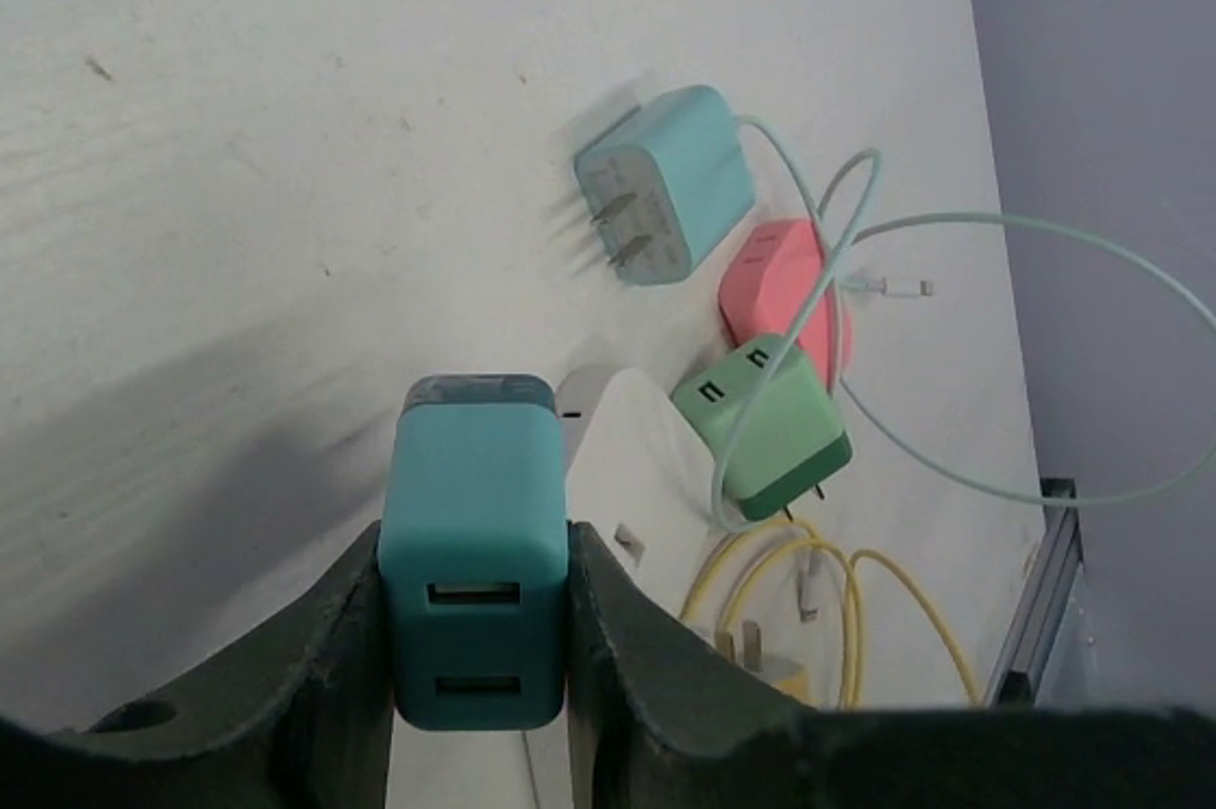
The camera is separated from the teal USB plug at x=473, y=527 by 0.116 m.
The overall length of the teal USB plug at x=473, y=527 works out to 0.056 m.
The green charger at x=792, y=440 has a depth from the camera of 0.258 m.
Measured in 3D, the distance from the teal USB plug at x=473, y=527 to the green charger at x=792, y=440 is 0.166 m.
